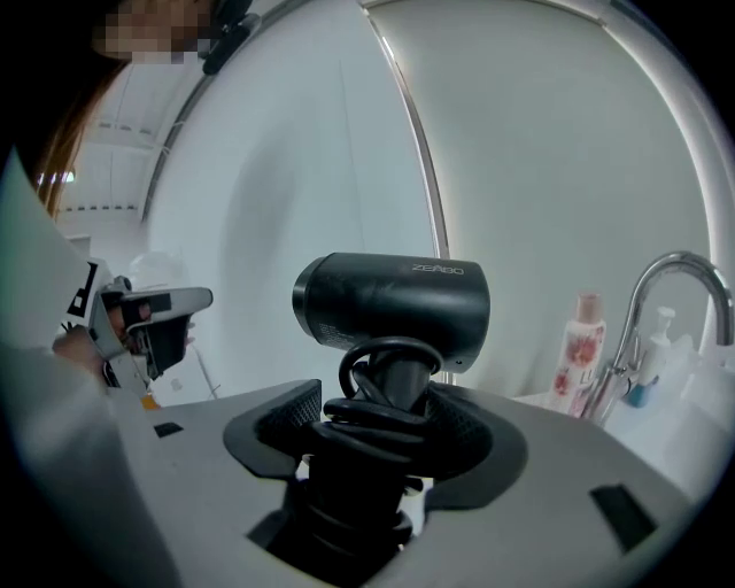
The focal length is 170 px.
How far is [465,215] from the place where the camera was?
309mm

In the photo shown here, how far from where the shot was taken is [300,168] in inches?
10.92

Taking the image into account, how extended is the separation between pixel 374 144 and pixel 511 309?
0.423m

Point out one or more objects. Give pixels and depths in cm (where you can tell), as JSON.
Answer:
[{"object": "pink bottle", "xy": [581, 345]}, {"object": "cord-wrapped handle", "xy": [373, 442]}, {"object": "barrel", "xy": [391, 301], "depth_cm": 10.4}, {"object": "faucet", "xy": [635, 303]}]

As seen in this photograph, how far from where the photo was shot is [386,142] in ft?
0.751

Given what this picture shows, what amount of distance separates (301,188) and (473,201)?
34.3 centimetres

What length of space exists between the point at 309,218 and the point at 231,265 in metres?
0.284

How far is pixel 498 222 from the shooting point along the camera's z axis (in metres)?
0.295

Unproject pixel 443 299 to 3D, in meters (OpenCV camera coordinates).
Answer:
(0.045, 0.003, 0.099)

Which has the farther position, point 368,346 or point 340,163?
point 340,163

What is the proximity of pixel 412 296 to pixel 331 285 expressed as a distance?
5.2cm

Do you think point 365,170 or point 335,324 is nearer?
point 335,324

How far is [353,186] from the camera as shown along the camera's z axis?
26.0 cm

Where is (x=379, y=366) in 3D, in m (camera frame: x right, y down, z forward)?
(0.006, 0.043, 0.098)

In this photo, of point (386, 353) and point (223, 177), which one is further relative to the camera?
point (223, 177)

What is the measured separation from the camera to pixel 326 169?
26.5 cm

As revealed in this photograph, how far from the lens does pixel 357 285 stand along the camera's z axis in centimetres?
10.8

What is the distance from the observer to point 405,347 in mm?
95
